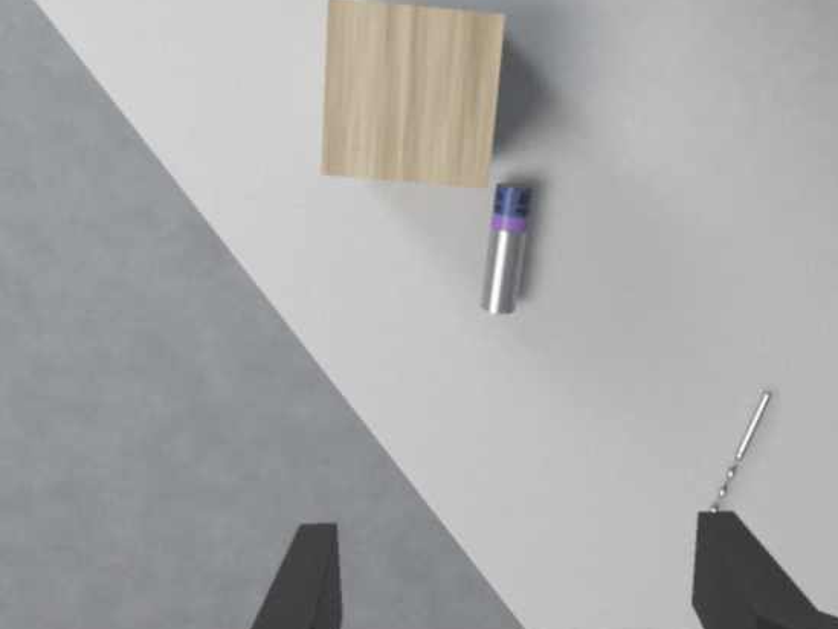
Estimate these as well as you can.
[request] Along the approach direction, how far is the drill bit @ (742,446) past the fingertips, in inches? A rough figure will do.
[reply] 8 in
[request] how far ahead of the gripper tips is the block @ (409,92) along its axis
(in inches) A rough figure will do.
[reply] 6 in
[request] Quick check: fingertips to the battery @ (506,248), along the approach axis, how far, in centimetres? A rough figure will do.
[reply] 19 cm
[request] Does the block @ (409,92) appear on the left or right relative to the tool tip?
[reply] Left
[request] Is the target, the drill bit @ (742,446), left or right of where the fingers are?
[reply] Right
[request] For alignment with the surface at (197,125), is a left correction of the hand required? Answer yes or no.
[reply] Yes
